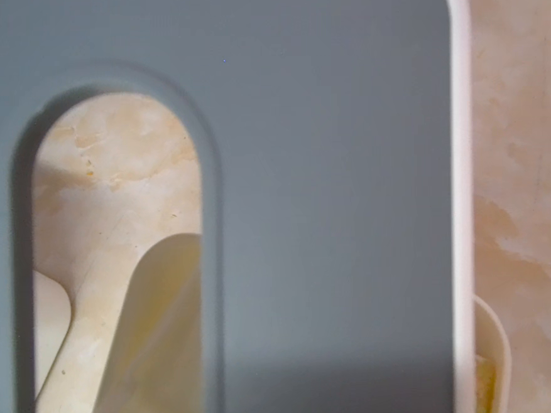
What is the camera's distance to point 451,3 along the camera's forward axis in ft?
0.235

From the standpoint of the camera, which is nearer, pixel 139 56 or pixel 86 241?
pixel 139 56

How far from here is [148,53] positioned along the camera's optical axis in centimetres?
7.4

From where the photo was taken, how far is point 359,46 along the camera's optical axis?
2.78 inches

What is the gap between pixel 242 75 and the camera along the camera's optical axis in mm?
72

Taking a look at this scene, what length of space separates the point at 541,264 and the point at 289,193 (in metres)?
0.144

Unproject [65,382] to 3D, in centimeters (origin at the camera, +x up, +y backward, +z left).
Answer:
(-8.2, -21.9, 10.2)

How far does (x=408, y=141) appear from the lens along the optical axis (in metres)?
0.069

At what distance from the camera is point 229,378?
6.6 cm

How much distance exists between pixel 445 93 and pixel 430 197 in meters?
0.017

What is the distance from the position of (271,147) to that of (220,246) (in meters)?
0.017

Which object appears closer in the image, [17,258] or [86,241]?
[17,258]

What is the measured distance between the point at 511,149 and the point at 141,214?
0.184 metres

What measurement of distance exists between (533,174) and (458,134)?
132 mm

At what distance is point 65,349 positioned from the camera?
22.5 centimetres

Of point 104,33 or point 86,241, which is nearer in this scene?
point 104,33

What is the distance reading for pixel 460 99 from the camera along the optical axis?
0.069 metres

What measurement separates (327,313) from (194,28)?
48mm

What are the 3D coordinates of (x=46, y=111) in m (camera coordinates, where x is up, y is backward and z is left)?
(0.014, -0.076, 0.036)

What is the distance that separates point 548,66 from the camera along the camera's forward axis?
18.3 centimetres

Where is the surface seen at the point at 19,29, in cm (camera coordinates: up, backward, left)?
(2.6, -7.7, 4.0)
